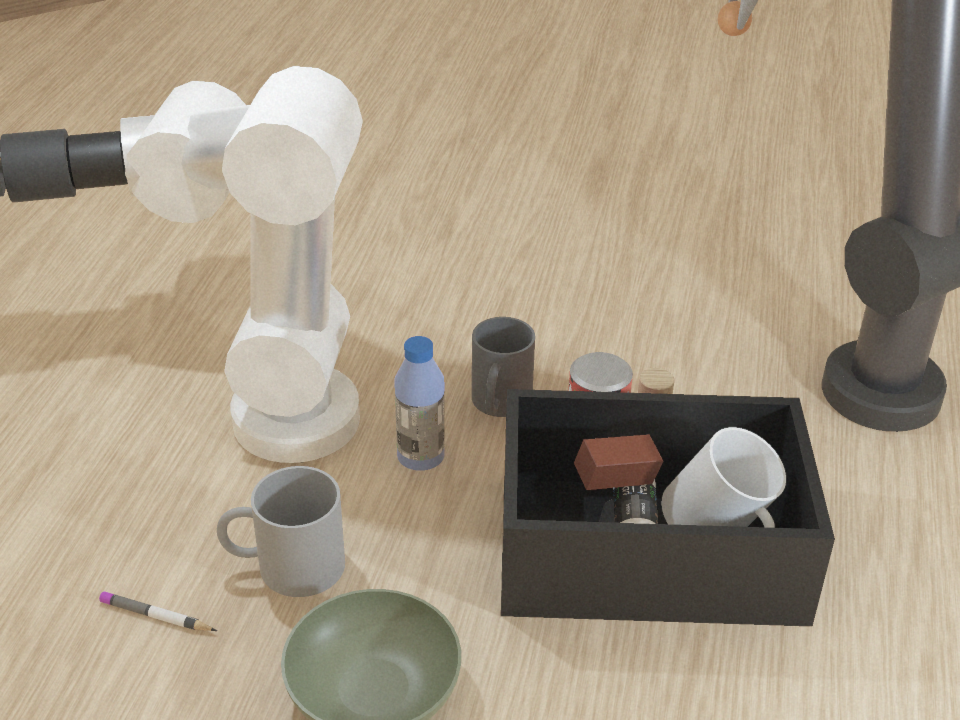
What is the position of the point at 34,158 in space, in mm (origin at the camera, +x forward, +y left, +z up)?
(1343, 459, 207)

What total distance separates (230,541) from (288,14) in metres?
1.357

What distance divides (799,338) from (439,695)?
706 mm

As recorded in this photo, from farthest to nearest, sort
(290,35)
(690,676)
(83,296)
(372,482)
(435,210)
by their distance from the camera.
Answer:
1. (290,35)
2. (435,210)
3. (83,296)
4. (372,482)
5. (690,676)

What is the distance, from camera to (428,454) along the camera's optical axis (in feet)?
4.619

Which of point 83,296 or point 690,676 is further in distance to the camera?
point 83,296

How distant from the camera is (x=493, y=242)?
178.0 cm

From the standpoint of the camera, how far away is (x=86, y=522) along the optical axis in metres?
1.352

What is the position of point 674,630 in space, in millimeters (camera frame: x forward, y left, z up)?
(1249, -186, -259)

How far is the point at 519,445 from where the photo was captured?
1.375 meters

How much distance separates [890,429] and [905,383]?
0.179 ft

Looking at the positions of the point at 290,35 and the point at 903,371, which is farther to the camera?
the point at 290,35

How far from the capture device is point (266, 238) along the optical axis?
1.284 metres

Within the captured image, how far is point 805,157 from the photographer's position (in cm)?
197.6

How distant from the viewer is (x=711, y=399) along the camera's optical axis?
4.376 ft

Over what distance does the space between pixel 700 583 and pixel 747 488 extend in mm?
144

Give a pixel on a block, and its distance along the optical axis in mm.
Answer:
(618, 462), 1276 mm

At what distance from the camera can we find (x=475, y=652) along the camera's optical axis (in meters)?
1.225
